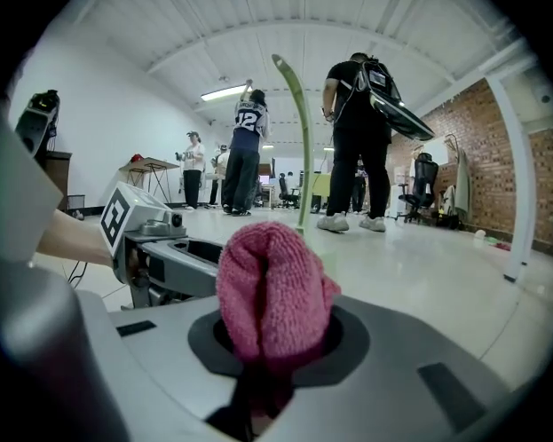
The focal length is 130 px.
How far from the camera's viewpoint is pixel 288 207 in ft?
15.066

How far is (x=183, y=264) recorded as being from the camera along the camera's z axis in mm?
104

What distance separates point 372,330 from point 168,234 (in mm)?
231

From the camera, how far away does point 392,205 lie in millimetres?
2736

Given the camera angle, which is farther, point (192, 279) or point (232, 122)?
point (232, 122)

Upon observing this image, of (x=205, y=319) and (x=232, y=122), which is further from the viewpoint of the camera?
(x=232, y=122)

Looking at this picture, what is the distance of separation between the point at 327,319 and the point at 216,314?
0.073 m

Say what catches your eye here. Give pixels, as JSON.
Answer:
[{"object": "cloth", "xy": [272, 291]}, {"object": "handle", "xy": [307, 146]}]

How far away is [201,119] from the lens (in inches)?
129.51

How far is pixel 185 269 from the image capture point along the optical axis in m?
0.104

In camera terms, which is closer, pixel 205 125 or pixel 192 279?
pixel 192 279

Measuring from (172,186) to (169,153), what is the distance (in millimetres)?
815

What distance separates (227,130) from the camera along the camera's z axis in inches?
175.66

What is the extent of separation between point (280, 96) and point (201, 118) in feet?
8.319

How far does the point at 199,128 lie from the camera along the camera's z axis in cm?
328.2

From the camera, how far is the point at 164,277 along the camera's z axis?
101mm

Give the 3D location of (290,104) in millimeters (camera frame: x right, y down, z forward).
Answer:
(372, -3244, 2992)

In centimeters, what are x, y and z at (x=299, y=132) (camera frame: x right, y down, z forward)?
(87.4, -341.8, 455.9)
